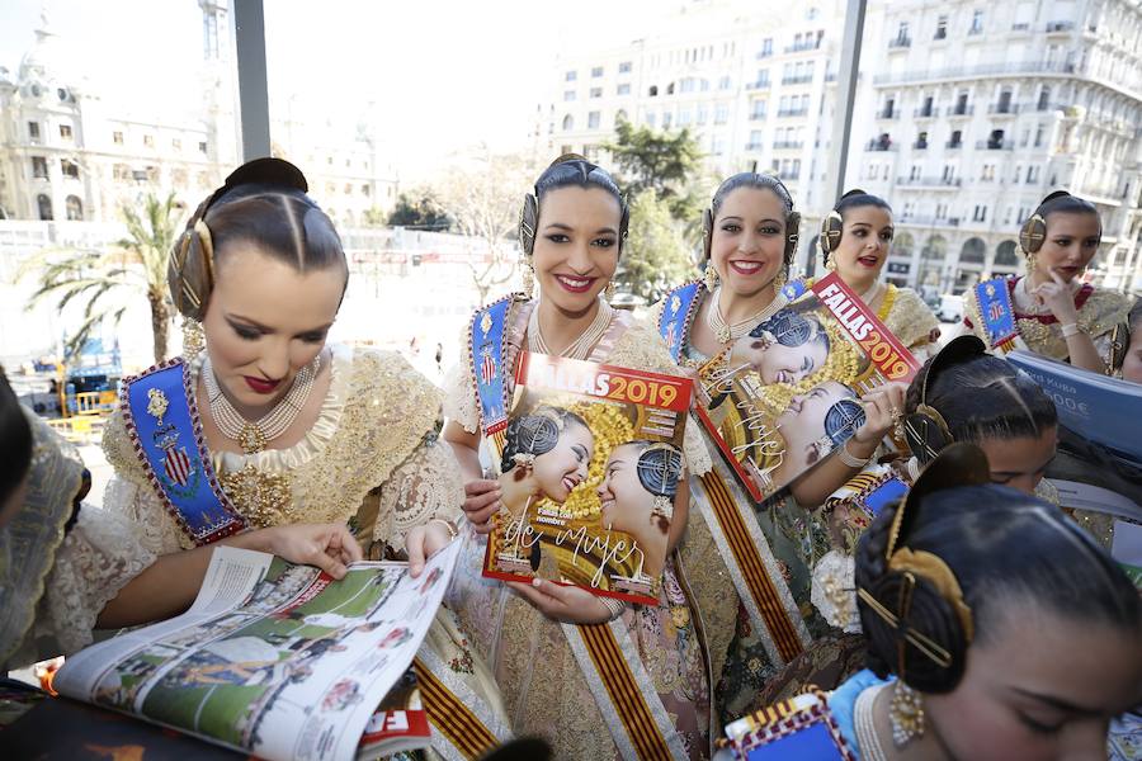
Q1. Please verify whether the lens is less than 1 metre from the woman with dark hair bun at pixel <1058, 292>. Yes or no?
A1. No.

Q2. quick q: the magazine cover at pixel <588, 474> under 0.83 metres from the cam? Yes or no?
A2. No.

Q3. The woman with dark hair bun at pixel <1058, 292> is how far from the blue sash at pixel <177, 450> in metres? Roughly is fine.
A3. 2.03 metres.

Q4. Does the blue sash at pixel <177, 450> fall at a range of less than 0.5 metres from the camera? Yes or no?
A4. No.

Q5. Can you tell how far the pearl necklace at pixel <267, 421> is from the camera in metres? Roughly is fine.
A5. 1.04 metres.

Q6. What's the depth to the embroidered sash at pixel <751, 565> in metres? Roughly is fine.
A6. 1.43 metres.

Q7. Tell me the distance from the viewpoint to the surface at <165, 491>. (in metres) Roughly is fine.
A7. 1.00 metres.

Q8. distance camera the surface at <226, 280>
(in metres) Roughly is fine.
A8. 0.91 metres.

